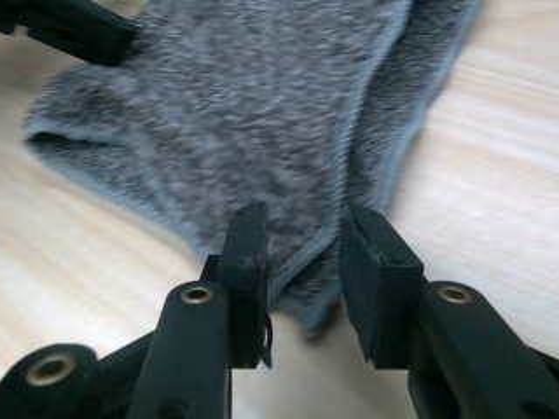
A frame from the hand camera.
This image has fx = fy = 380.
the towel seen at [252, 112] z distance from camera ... 6 inches
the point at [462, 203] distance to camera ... 5 inches
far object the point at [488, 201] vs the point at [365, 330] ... The point at [488, 201]
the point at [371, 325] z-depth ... 3 inches
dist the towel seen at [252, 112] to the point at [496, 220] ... 4 inches
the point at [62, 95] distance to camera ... 6 inches
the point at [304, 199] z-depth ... 4 inches
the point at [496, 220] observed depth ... 5 inches
